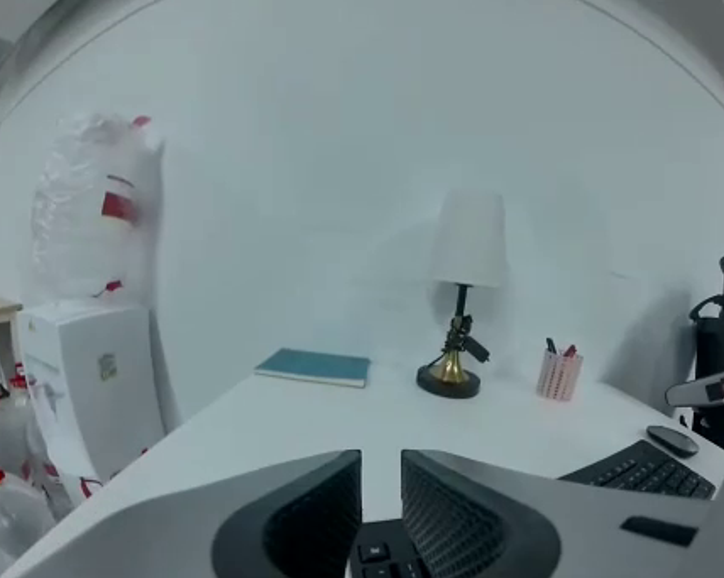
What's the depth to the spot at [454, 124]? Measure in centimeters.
54.9 cm
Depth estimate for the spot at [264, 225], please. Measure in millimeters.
605 mm
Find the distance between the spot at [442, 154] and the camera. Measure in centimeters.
55.5 cm
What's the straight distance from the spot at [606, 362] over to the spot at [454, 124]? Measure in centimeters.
76.8 cm
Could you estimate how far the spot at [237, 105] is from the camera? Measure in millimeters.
608 mm
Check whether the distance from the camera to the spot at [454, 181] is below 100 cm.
Yes
